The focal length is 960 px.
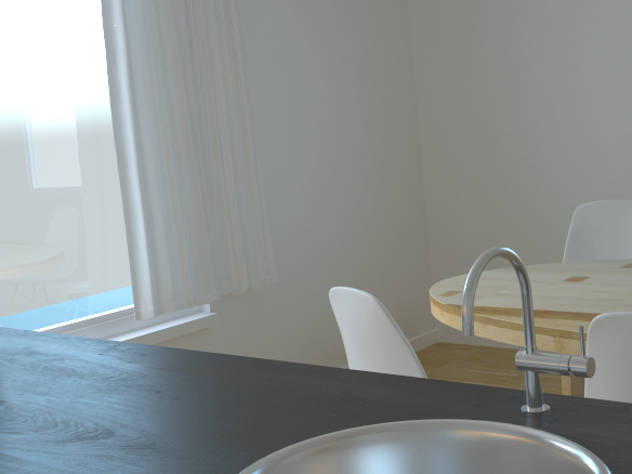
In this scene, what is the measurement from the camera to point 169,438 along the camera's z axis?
4.02 ft

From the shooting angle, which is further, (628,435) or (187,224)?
(187,224)

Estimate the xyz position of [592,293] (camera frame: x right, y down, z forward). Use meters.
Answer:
(0.85, 0.17, 2.92)

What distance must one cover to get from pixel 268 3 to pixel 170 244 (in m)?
1.31

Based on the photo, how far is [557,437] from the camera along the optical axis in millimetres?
1071

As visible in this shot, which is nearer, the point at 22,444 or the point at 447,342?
the point at 22,444

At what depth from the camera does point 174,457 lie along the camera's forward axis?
115cm

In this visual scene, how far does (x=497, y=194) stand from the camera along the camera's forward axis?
5129 mm

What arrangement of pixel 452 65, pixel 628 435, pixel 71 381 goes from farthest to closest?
pixel 452 65, pixel 71 381, pixel 628 435

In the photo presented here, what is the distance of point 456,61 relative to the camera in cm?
517

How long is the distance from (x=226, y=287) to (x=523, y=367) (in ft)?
9.98

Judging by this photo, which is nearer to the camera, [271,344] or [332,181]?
[271,344]

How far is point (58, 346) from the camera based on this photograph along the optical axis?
1844 millimetres

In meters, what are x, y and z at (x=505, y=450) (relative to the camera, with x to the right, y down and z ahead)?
(0.22, 0.25, 1.12)

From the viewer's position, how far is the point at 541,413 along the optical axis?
1171 millimetres

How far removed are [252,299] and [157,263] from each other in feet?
2.11

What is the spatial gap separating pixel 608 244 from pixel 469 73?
62.9 inches

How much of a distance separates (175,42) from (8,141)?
79cm

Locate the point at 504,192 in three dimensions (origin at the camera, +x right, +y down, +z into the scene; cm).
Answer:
(101, -24, 510)

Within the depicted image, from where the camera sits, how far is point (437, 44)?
523 cm

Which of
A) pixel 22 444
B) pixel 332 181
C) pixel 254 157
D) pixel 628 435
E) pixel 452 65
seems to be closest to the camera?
pixel 628 435

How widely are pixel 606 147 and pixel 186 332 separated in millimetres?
2241

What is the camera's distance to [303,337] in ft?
15.3
